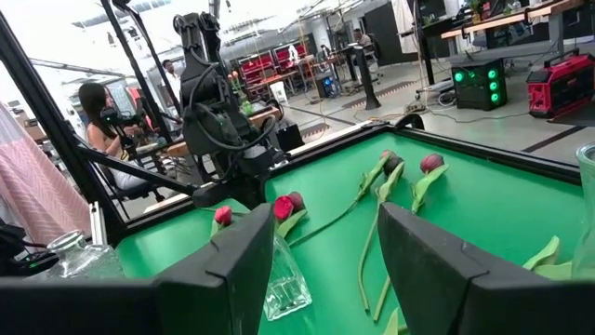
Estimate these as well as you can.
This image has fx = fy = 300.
* **the stem @ (383, 293) distance along gripper axis:** 15 centimetres
* **lateral and vertical gripper move to the stem @ (383, 293):** 8 centimetres to the right and 18 centimetres down
* **the leaf @ (546, 256) alignment move from the gripper's centerline:** 23 centimetres to the right and 12 centimetres down
* **forward reach from the fingertips to the leaf @ (546, 256):** 14 centimetres
